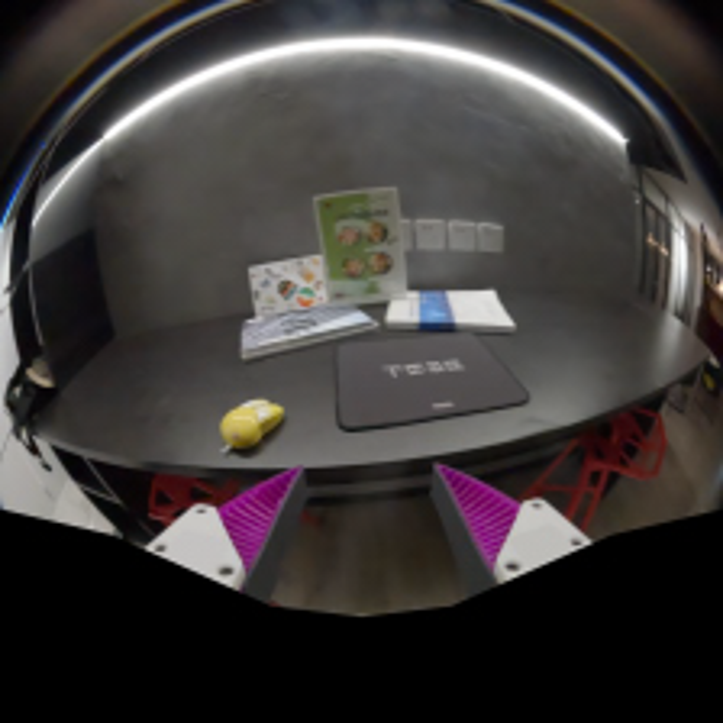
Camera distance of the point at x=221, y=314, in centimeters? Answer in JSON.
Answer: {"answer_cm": 82.1}
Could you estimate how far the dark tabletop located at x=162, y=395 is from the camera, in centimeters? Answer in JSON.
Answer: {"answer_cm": 44.6}
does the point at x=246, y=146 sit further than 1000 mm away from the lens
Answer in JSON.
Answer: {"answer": false}
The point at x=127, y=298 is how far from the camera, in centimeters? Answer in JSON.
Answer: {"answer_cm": 74.6}
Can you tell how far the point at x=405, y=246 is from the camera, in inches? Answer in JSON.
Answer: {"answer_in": 30.3}
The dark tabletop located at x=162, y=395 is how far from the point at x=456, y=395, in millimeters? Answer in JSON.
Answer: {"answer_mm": 530}
